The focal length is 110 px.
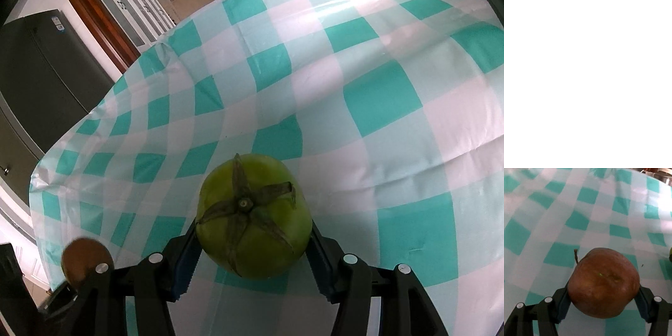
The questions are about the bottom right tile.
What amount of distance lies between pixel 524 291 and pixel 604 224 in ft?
0.782

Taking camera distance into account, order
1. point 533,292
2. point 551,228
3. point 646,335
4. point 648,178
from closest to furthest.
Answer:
point 646,335 → point 533,292 → point 551,228 → point 648,178

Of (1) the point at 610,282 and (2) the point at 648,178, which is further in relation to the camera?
(2) the point at 648,178

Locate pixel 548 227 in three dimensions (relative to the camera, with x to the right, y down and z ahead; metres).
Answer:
(-0.085, -0.052, 0.211)

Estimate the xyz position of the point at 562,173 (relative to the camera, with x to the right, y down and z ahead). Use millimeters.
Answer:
(-98, -261, 278)

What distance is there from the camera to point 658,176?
0.600m

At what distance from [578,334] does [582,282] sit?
7.6 centimetres

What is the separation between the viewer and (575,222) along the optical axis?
0.251 metres

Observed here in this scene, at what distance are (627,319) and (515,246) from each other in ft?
0.729

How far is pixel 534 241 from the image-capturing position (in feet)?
0.636

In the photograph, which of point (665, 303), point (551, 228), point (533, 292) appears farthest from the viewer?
point (551, 228)

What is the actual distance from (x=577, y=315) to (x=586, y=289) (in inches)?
2.61

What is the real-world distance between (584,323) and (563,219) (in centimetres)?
21.1

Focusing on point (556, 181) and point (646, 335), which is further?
point (556, 181)

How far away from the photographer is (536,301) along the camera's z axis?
120 mm

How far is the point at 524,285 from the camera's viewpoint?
13.4 centimetres

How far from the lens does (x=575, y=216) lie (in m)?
0.253

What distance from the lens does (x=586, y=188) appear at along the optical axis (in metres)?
0.293

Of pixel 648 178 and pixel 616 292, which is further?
pixel 648 178

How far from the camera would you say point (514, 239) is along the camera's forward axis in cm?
16.7

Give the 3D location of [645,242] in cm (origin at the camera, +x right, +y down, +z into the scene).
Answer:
(14.0, -2.4, 23.2)

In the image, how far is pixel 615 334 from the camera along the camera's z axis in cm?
9.4

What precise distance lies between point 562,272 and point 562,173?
12.69 inches
